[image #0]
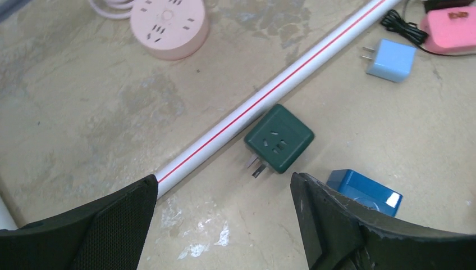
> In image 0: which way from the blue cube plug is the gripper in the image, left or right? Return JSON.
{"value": "left"}
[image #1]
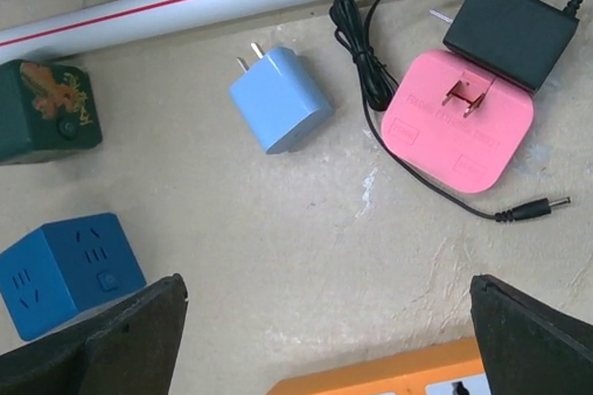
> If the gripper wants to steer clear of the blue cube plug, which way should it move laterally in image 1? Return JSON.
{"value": "right"}
